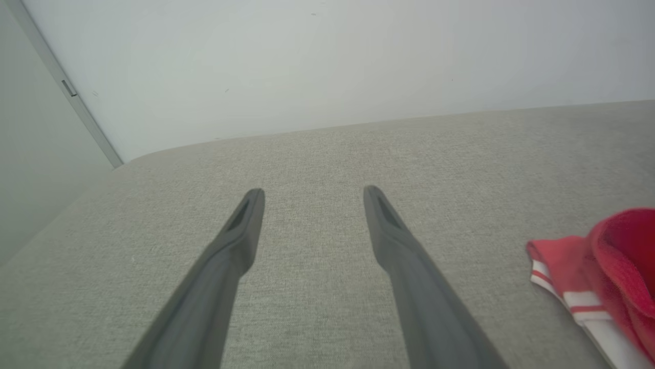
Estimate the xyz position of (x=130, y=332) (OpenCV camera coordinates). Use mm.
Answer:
(-139, 109, 169)

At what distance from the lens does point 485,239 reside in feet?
0.641

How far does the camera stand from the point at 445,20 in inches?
18.58

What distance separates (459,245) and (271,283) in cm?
14.6

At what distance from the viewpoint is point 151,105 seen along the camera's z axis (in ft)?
1.880

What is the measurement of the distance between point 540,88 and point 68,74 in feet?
3.462

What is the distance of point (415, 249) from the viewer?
0.244 feet

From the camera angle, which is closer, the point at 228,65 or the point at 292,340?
the point at 292,340

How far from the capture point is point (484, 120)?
376 millimetres

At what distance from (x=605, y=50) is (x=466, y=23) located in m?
0.327

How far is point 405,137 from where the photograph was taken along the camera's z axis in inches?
13.90

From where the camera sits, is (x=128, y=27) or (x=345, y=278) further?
(x=128, y=27)

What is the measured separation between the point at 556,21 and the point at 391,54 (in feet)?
1.088

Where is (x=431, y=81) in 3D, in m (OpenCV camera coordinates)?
(0.224, -0.209, 0.539)

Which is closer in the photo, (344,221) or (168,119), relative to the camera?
(344,221)

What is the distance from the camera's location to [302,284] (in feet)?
0.604

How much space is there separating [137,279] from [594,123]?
56.0 centimetres

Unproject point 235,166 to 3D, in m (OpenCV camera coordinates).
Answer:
(-0.124, -0.015, 0.338)

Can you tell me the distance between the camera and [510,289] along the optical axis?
163mm

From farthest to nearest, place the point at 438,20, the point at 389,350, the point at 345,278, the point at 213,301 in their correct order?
1. the point at 438,20
2. the point at 345,278
3. the point at 389,350
4. the point at 213,301

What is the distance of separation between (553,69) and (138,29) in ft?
2.849

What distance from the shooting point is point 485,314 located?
154 millimetres

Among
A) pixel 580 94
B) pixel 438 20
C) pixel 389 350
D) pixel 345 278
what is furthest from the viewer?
pixel 580 94
